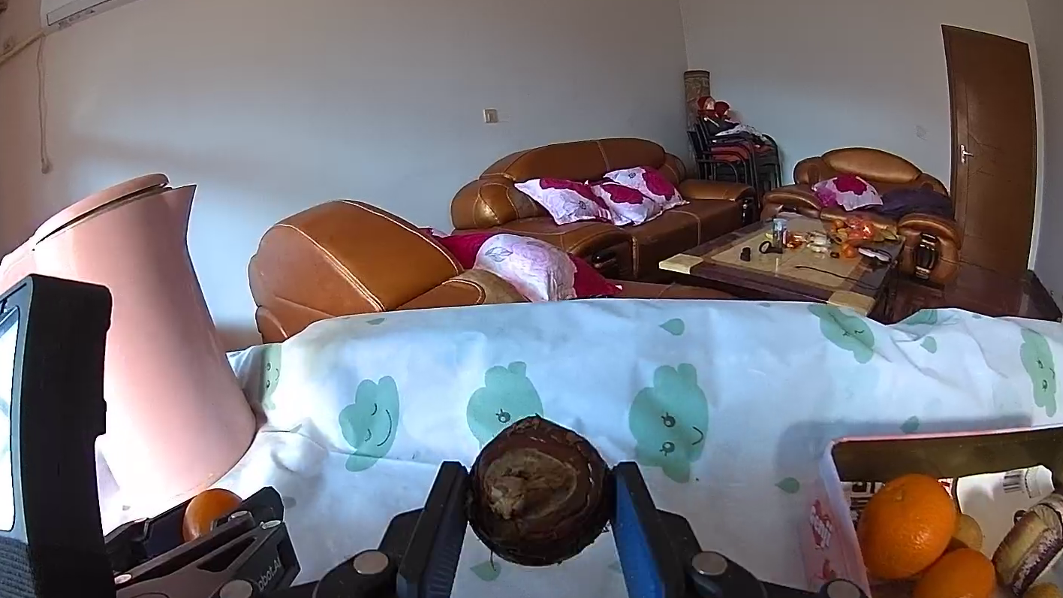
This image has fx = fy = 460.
Question: Out of the orange and the dark brown round fruit, which one is the farther away?
Answer: the orange

Question: I'm about to grab the dark brown round fruit. How wide is it? I need it in m.
Answer: about 0.04 meters

Question: Which has more distance from the camera: the coffee table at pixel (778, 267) or the pink tin box?
Answer: the coffee table

